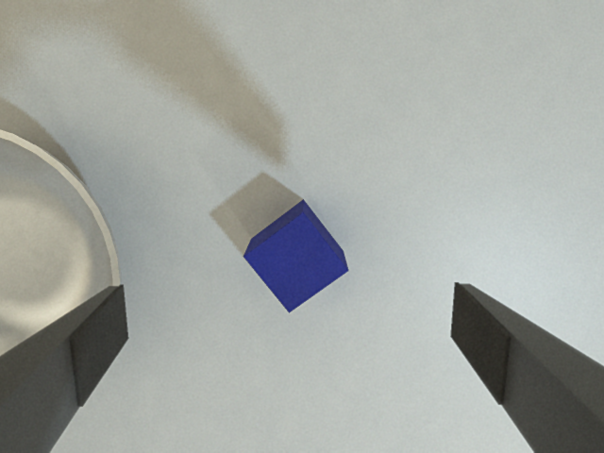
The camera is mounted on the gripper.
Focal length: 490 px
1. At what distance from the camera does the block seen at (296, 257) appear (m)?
0.202 metres
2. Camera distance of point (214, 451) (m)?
0.259 metres
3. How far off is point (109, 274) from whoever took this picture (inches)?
8.6 inches
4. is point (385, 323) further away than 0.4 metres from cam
no
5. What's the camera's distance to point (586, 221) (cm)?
23.0 centimetres
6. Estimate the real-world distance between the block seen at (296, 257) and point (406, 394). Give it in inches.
4.0 inches
